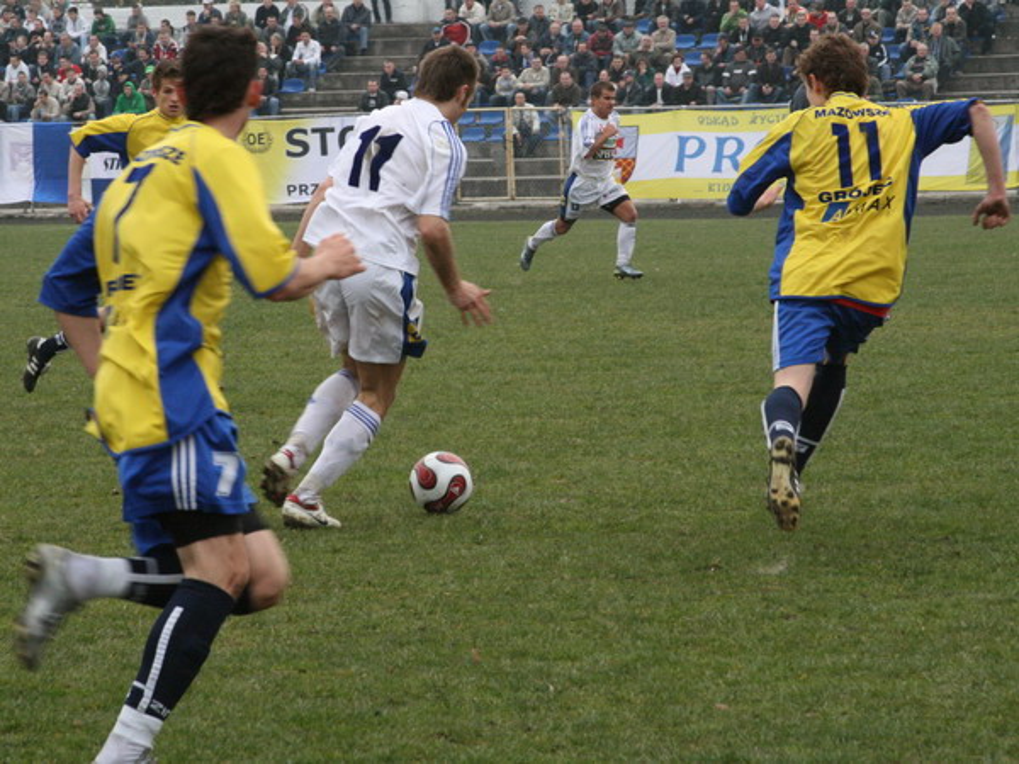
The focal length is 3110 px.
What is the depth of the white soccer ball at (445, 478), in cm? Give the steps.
Opposite edges: (408, 482), (473, 482)
Physical size ≈ 27.3 cm
Size in the image = 473 - 408 = 65 px
Depth = focal length * physical size / size in the image = 3110 * 27.3 / 65 = 1306.2 cm
